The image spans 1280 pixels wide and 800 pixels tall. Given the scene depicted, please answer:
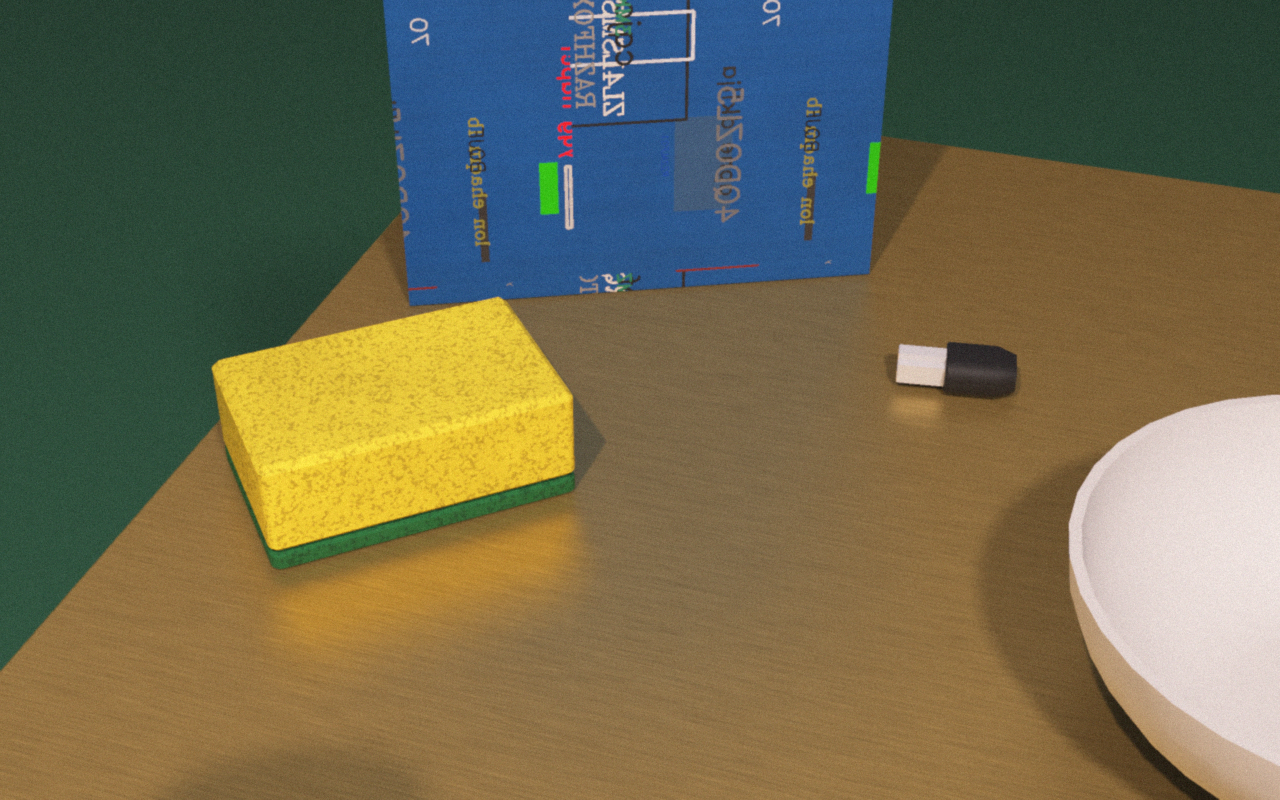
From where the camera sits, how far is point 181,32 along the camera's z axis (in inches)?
92.54

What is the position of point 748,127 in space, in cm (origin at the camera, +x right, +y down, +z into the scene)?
(3.5, -8.9, 58.7)

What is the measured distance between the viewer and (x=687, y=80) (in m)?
0.575

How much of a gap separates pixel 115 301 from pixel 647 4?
1.367 metres

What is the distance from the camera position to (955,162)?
2.279ft

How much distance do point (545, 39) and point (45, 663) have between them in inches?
9.35

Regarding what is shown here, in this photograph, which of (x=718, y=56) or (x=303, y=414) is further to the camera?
(x=718, y=56)

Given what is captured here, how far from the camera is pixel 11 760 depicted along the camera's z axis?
0.442 meters

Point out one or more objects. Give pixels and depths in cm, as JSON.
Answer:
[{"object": "plug", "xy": [960, 368], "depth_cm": 56.1}]

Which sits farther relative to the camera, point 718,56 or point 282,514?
point 718,56

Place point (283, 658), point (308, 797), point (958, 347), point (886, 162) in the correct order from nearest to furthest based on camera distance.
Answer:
point (308, 797) < point (283, 658) < point (958, 347) < point (886, 162)

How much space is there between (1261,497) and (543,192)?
24.4cm

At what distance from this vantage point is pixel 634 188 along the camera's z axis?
1.951ft

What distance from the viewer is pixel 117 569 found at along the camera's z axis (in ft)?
1.640

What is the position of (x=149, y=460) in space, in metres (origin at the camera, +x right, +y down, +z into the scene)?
(-0.435, 0.054, 1.603)

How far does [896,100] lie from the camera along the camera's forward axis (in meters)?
2.190

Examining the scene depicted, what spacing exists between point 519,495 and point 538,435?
0.021 meters

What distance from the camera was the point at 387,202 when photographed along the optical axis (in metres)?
1.984
